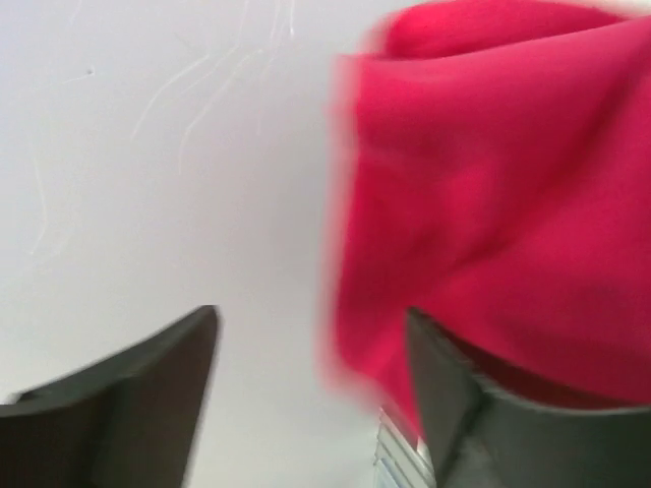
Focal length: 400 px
The camera sees the spot at pixel 298,199 at a depth of 30cm.
The camera sees the spot at pixel 466,425 at a depth of 8cm.
The camera sees the spot at pixel 102,302 at a depth of 27cm.
The camera sees the spot at pixel 235,351 at a depth of 33cm.
The camera sees the spot at pixel 70,201 at a depth of 24cm.
The camera sees the spot at pixel 90,178 at a depth of 24cm.
